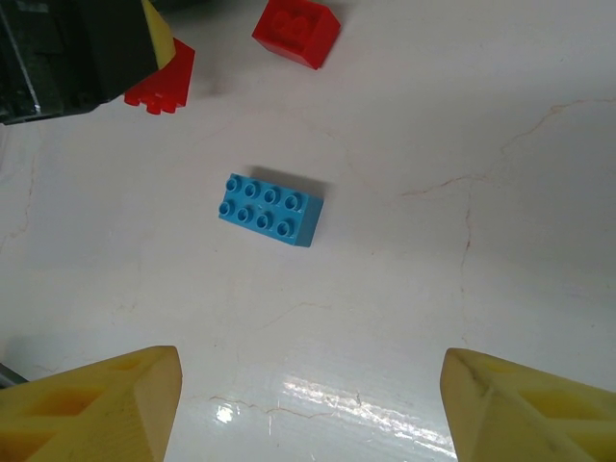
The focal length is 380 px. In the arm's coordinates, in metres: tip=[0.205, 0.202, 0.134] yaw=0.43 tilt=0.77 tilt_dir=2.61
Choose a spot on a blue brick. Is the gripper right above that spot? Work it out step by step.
Blue brick: at (270, 209)
Where the gripper would land: (422, 323)
Error right in the picture: about -0.084 m
Error up in the picture: about 0.066 m
Picture right, in the arm's axes = (cos(yaw), sin(yaw)) = (cos(0.43), sin(0.43)) = (0.909, 0.417)
Picture up, in the arm's axes = (-sin(yaw), cos(yaw)) = (-0.417, 0.909)
Move = error right * picture right + error up * picture up = -0.084 * (0.909, 0.417) + 0.066 * (-0.417, 0.909) = (-0.104, 0.025) m
Goal = tip + move = (0.205, 0.202) + (-0.104, 0.025) = (0.101, 0.227) m
Distance to move = sqrt((-0.104)^2 + 0.025^2) = 0.107 m
Lined up (within 0.02 m)? 0.107 >= 0.02, so no
